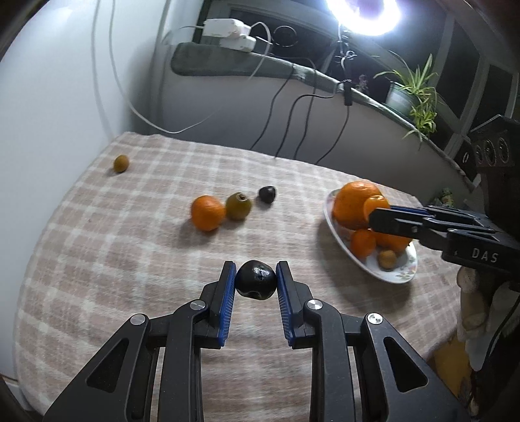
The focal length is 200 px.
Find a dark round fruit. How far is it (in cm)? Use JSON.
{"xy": [255, 280], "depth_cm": 10.9}
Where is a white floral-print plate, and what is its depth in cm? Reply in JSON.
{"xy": [405, 270], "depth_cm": 21.6}
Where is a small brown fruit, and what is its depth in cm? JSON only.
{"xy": [122, 163], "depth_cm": 23.8}
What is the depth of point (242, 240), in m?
0.22
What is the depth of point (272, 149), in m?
0.52
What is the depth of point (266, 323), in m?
0.16
